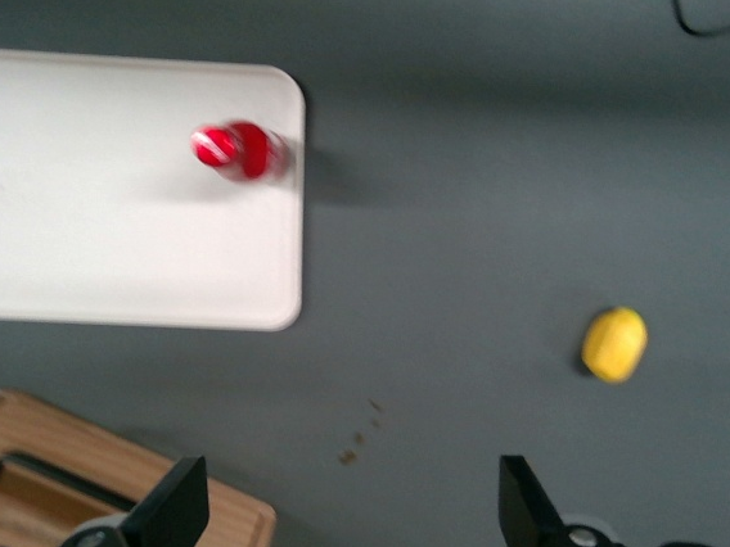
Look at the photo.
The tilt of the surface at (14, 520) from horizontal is 63°.
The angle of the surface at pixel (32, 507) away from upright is 4°.
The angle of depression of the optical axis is 81°.
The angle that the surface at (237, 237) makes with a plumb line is 89°.
